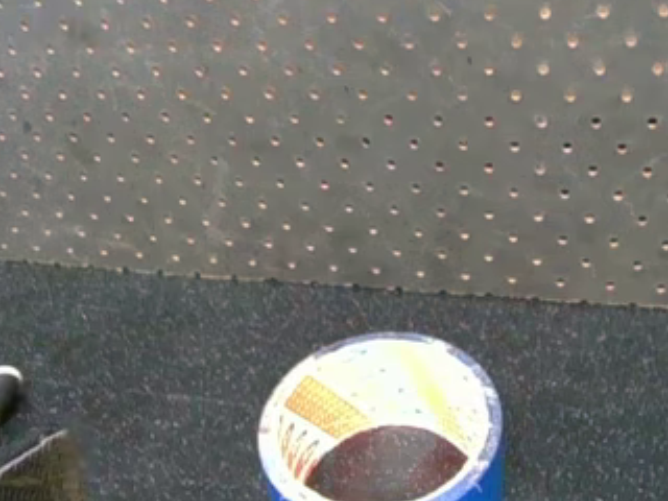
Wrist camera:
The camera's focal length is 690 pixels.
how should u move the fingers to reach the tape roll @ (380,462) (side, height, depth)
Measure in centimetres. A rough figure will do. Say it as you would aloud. Left one centimetre; down fifteen centimetres; forward thirteen centimetres
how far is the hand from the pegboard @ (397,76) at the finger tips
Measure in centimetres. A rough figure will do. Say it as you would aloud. Twenty-six centimetres
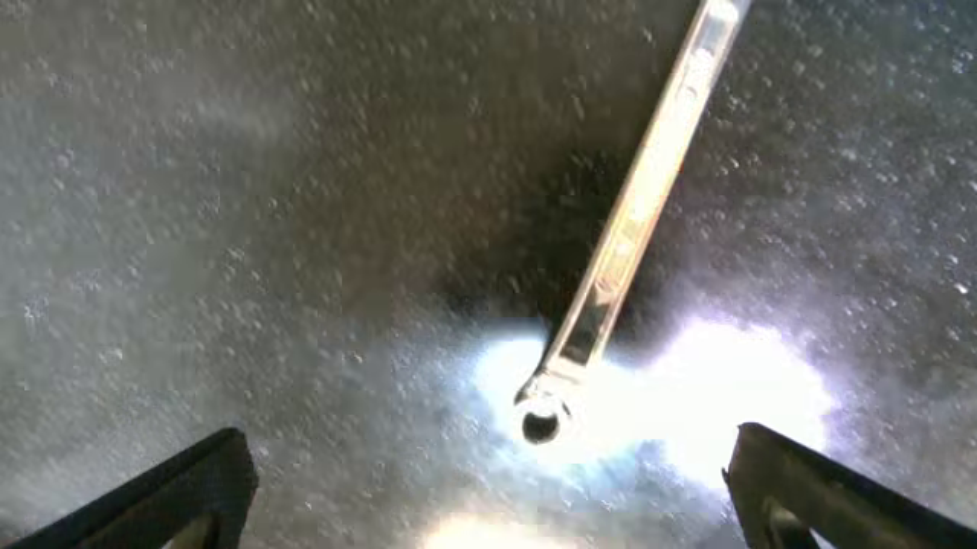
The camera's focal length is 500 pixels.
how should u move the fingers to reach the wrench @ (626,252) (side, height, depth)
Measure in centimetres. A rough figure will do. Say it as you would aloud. Right four centimetres; up one centimetre; forward seven centimetres
